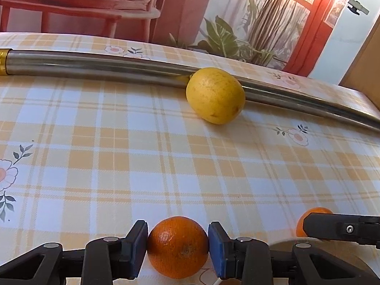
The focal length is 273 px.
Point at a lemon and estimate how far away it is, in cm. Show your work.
Location: (215, 95)
Opposite edges: (193, 73), (236, 116)
Size in pixels = √((236 - 193)² + (116 - 73)²) = 61 px
Real size ≈ 6.0 cm
Distance = focal length × real size / size in pixels = 273 × 6.0 / 61 = 26.9 cm
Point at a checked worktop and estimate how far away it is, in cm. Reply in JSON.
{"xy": [109, 143], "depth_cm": 22.6}
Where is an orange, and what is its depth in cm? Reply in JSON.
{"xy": [178, 247], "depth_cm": 13.1}
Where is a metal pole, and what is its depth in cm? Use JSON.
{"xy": [109, 63], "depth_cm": 26.9}
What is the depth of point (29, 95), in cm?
23.8
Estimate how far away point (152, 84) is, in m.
0.29
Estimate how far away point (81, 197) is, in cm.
18.3
